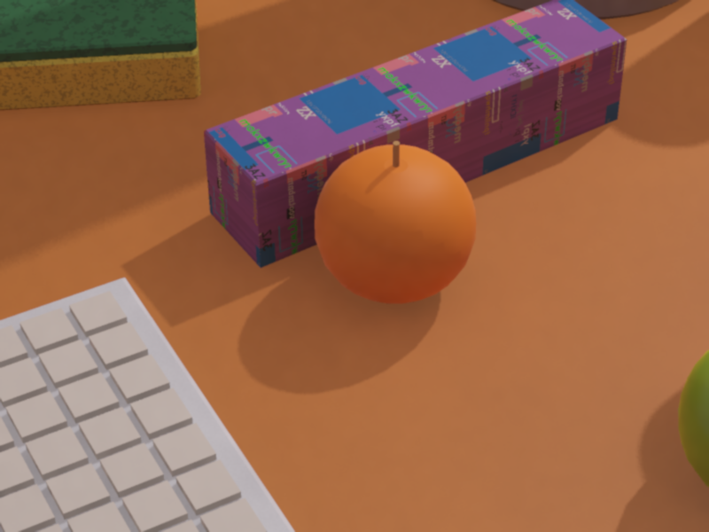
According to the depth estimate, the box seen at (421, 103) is 26.6 in from the camera.
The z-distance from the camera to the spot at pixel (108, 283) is 25.2 in.
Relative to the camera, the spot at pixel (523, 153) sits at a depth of 28.2 in.
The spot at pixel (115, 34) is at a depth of 28.9 in.
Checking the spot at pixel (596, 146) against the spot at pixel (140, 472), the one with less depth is the spot at pixel (140, 472).
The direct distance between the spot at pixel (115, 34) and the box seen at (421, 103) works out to 5.7 in.
